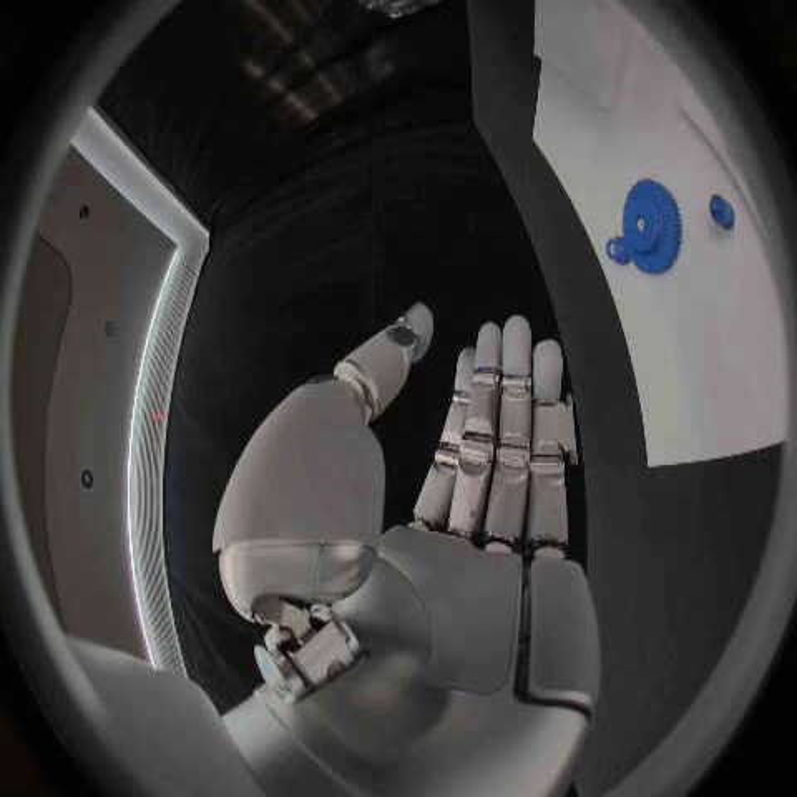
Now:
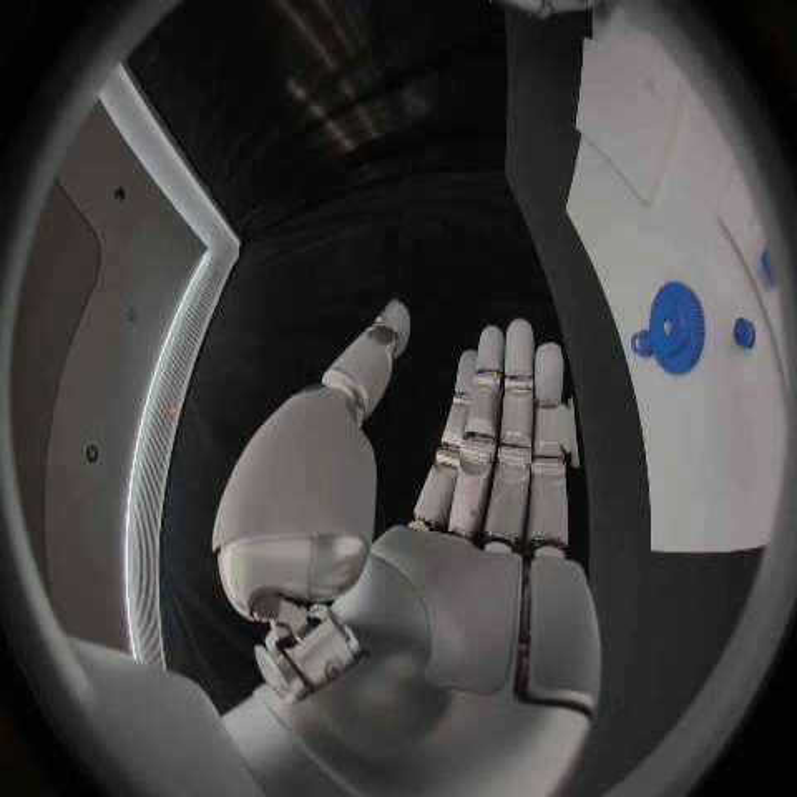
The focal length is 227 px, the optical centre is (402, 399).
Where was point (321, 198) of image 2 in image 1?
[287, 174]
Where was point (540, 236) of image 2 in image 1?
[512, 174]
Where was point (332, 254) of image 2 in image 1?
[304, 227]
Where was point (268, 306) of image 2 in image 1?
[244, 291]
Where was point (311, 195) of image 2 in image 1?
[277, 172]
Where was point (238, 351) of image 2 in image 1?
[219, 342]
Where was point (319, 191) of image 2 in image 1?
[285, 167]
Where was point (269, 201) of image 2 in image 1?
[235, 187]
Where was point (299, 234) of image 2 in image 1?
[269, 214]
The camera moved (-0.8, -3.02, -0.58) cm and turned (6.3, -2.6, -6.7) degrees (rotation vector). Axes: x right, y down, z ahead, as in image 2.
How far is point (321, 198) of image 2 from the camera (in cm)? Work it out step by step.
Same point in image 1: (287, 174)
Lens distortion: too large to triangulate
Depth ≈ 108.2 cm
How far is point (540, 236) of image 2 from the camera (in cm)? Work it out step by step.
Same point in image 1: (512, 174)
Lens distortion: too large to triangulate
Depth ≈ 40.6 cm
